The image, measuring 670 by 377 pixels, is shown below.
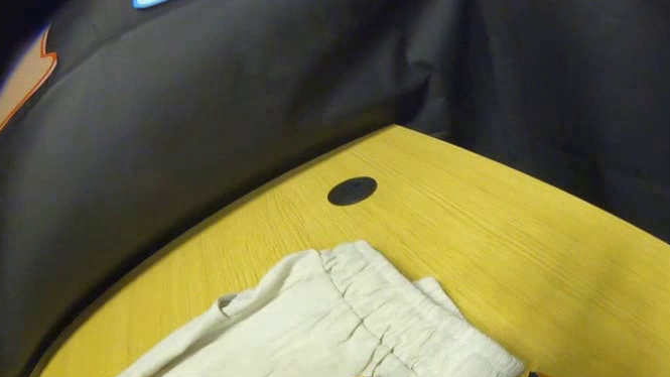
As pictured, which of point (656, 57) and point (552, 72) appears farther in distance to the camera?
point (552, 72)

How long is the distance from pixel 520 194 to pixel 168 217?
0.36m

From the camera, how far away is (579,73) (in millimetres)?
377

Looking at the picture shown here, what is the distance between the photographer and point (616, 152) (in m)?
0.35

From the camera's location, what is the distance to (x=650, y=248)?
0.15 m

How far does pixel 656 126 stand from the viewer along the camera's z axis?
0.29m

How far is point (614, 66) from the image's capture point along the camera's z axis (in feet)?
1.06

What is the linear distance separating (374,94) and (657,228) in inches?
19.42

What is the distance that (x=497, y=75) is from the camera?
0.50 m

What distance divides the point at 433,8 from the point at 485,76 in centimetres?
17.6

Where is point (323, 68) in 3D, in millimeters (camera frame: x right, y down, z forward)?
(-24, -166, 373)

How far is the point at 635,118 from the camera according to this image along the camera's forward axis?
0.31 meters

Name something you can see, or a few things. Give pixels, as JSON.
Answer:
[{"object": "worktop", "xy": [605, 281]}]

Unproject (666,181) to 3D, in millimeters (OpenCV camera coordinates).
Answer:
(466, -45, 287)

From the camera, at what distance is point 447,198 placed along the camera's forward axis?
0.29m

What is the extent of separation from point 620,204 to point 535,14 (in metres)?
0.40

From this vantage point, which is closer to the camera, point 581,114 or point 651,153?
point 651,153
